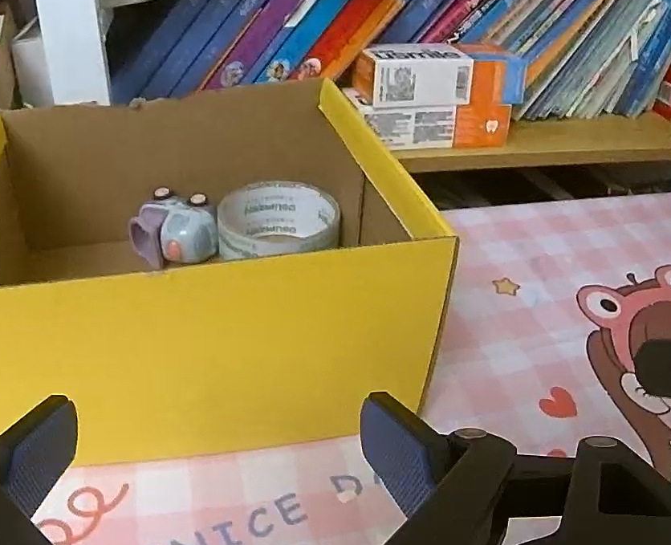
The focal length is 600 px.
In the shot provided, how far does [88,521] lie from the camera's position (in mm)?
249

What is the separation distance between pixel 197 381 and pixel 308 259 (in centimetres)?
7.6

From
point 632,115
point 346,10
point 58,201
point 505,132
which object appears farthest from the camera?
point 632,115

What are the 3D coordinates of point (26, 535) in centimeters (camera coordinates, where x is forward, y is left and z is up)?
(6.3, 3.7, -3.4)

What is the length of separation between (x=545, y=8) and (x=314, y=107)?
0.283m

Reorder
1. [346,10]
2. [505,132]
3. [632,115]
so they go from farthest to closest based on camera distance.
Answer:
[632,115]
[505,132]
[346,10]

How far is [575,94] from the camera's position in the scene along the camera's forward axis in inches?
22.65

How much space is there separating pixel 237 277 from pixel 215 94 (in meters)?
0.210

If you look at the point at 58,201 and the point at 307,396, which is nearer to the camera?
the point at 307,396

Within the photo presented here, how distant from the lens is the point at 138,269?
0.411 meters

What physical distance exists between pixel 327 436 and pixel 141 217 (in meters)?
0.205

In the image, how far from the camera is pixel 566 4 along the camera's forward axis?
0.525 metres

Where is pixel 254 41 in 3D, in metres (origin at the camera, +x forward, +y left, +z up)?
(0.467, 0.062, 0.191)

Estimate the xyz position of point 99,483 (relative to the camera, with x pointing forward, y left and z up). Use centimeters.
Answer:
(26.7, 11.3, -10.6)

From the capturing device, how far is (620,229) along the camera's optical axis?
0.497 meters

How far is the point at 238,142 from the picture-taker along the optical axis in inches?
16.35

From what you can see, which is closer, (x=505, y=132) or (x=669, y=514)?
(x=669, y=514)

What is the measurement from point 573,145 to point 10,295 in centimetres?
50.6

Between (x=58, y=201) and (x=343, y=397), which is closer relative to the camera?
(x=343, y=397)

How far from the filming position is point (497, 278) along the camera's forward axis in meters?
0.428

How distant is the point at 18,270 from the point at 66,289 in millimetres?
205

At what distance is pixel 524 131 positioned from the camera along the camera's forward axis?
555mm

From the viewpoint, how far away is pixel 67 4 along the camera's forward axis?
13.01 inches
